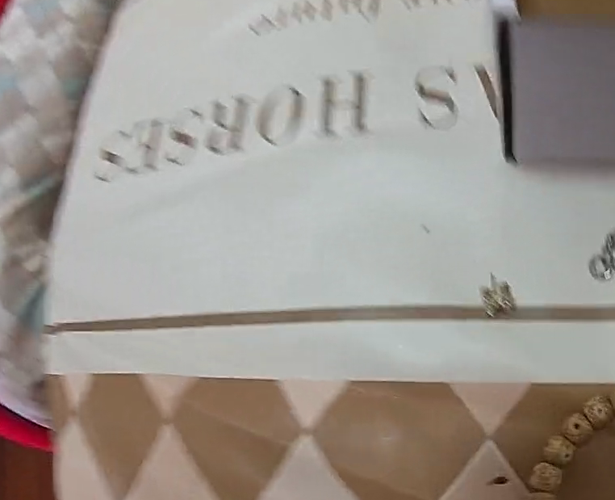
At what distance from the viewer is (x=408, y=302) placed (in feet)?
0.52

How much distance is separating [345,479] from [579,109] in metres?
0.14

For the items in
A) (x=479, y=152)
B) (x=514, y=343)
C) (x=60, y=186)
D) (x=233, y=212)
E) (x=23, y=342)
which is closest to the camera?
(x=514, y=343)

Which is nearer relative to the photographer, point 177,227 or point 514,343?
point 514,343

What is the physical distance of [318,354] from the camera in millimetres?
166

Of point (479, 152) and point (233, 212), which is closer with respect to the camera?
point (479, 152)

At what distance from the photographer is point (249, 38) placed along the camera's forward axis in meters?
0.23

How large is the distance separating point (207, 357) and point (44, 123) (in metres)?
0.26

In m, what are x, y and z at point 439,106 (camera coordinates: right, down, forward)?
(0.047, -0.057, 0.180)

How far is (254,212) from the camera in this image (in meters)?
0.20

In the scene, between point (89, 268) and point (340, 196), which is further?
point (89, 268)

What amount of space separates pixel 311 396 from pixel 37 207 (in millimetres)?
258

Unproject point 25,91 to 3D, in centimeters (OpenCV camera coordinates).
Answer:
(-21.5, -13.0, 31.8)

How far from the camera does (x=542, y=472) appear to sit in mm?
125

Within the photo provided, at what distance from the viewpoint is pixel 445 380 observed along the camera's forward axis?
5.77 inches

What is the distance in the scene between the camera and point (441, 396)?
0.15 metres

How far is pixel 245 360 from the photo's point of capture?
176 millimetres

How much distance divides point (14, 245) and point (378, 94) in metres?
0.25

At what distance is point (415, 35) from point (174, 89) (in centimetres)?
12.0

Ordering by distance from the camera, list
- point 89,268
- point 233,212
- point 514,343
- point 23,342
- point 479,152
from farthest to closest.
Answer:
point 23,342, point 89,268, point 233,212, point 479,152, point 514,343

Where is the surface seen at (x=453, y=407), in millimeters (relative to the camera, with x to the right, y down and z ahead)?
(45, 48, 143)

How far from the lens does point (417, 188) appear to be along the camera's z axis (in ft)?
0.56
